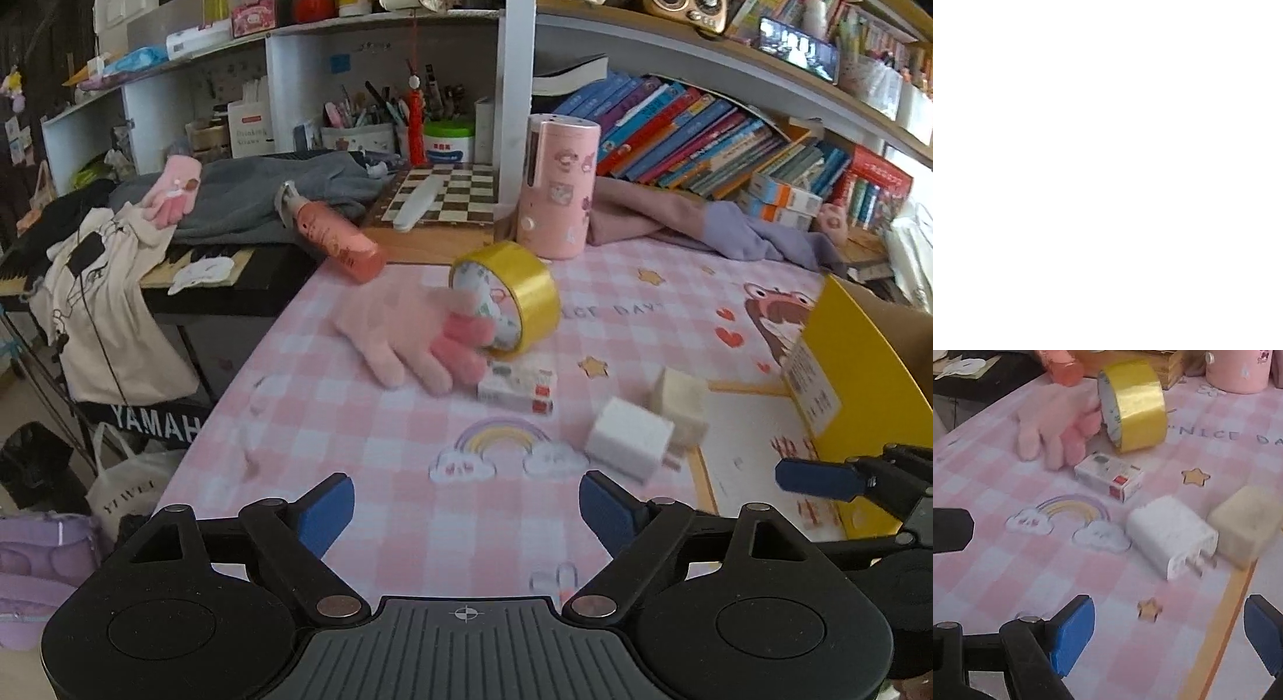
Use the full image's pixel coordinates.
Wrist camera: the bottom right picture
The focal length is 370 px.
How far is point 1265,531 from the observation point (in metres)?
0.24

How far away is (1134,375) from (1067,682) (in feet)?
0.82

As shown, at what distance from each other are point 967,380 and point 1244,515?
1.547 feet

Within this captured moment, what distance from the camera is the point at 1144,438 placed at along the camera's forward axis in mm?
329

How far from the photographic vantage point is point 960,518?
154 millimetres

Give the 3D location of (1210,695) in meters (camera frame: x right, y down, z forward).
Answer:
(0.055, 0.097, 0.193)

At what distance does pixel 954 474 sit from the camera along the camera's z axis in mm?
362

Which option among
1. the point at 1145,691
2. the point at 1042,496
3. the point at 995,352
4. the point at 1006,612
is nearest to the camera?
the point at 1145,691

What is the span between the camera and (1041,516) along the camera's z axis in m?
0.31

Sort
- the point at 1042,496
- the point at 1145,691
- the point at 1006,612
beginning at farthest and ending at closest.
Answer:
the point at 1042,496 → the point at 1006,612 → the point at 1145,691

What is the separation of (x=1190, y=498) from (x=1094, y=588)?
11.5 centimetres

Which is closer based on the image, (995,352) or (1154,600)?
(1154,600)

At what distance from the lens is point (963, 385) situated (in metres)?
0.54

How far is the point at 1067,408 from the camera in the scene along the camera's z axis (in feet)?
1.22

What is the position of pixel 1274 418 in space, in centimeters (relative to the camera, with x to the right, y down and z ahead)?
(19.2, -12.5, 39.8)

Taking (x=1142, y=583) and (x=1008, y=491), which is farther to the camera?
(x=1008, y=491)

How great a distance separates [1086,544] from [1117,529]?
0.03 m

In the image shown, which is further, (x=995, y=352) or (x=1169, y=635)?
(x=995, y=352)

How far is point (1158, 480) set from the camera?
0.33 m

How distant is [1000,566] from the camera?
27.3 cm

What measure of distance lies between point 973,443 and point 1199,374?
312 millimetres

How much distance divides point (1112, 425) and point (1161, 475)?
6.3 cm

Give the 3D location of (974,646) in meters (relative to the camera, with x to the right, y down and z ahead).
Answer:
(-0.033, 0.029, 0.086)
